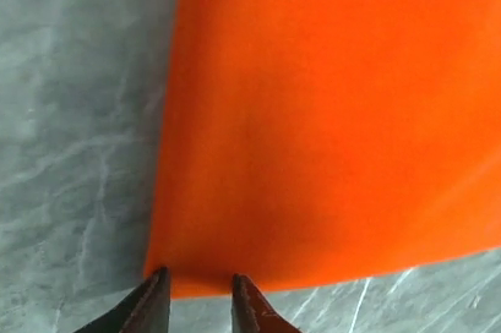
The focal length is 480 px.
(1) Is the shirt at (379, 88) positioned to the left or right of the gripper in this frame? Format: JSON
Solution: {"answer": "right"}
(2) How far in front of the tool tip does the shirt at (379, 88) sit along the gripper's pointing direction, ignoring sideways offset (mm)? Format: JSON
Solution: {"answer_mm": 36}
